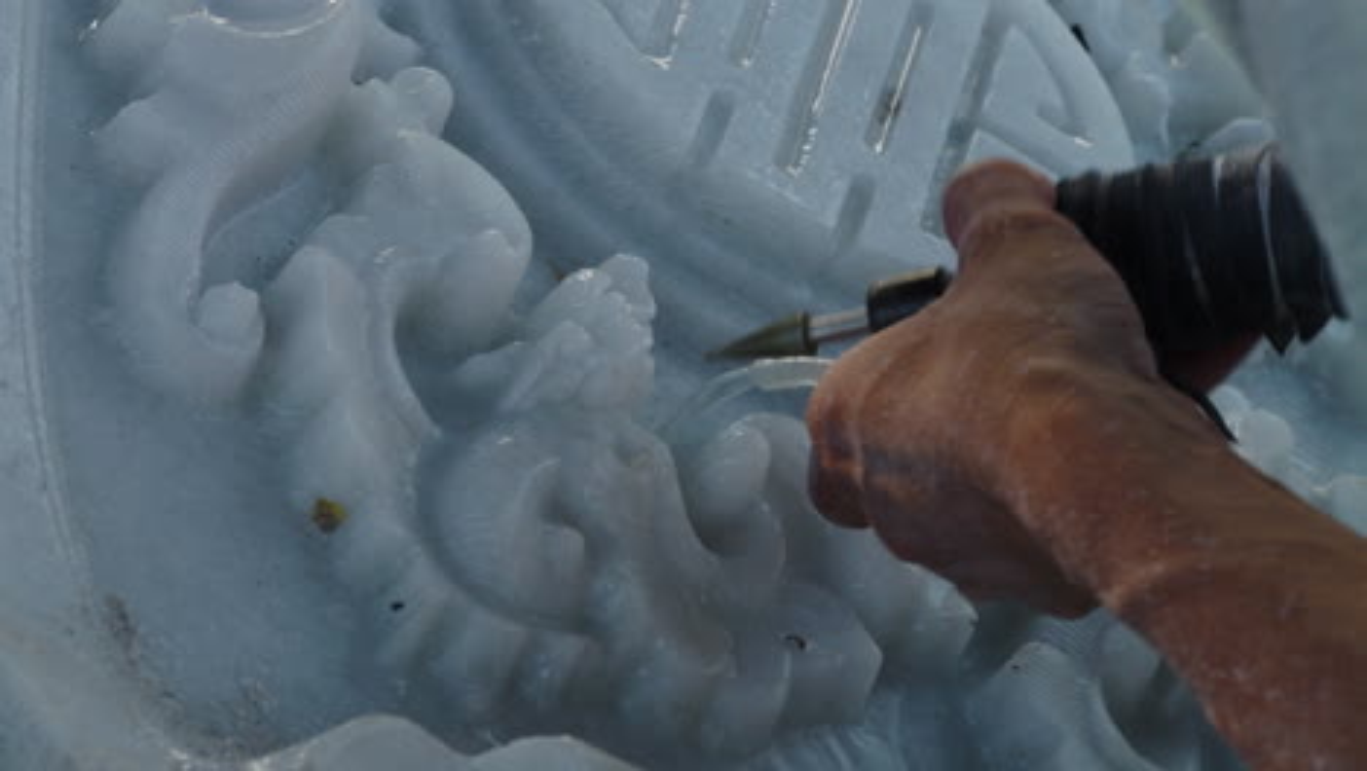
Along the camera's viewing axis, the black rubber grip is 0.654 meters out.
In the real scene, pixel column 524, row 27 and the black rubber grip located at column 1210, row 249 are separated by 0.236 meters, point to point.
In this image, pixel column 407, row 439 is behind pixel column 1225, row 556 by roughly 0.144 meters.
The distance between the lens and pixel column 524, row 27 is 0.797 meters.
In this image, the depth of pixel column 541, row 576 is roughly 0.673 meters.
